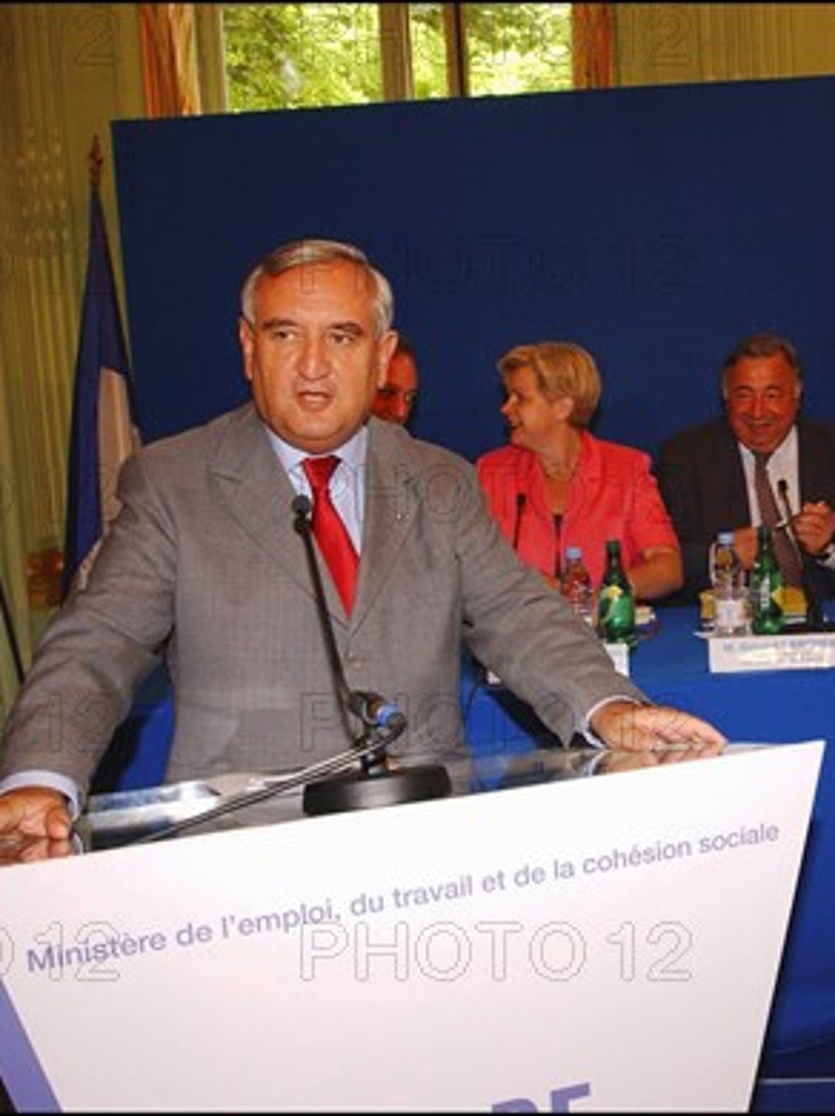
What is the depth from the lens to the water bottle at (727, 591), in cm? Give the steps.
Opposite edges: (730, 533), (730, 635)
Real size across the line of sight ≈ 21.0 cm
Size in the image = 635 - 533 = 102 px
Focal length ≈ 1330 px
Depth = focal length × real size / size in the image = 1330 × 21.0 / 102 = 273.8 cm
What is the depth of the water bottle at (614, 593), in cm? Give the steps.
Opposite edges: (614, 539), (617, 643)
Real size across the line of sight ≈ 21.0 cm
Size in the image = √((617 - 614)² + (643 - 539)²) = 104 px
Depth = focal length × real size / size in the image = 1330 × 21.0 / 104 = 268.6 cm
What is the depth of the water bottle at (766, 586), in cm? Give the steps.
Opposite edges: (761, 527), (768, 634)
Real size across the line of sight ≈ 21.7 cm
Size in the image = √((768 - 761)² + (634 - 527)²) = 107 px
Depth = focal length × real size / size in the image = 1330 × 21.7 / 107 = 269.7 cm
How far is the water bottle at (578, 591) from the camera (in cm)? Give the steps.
Opposite edges: (569, 546), (590, 627)
Real size across the line of sight ≈ 17.7 cm
Size in the image = √((590 - 569)² + (627 - 546)²) = 84 px
Depth = focal length × real size / size in the image = 1330 × 17.7 / 84 = 280.2 cm
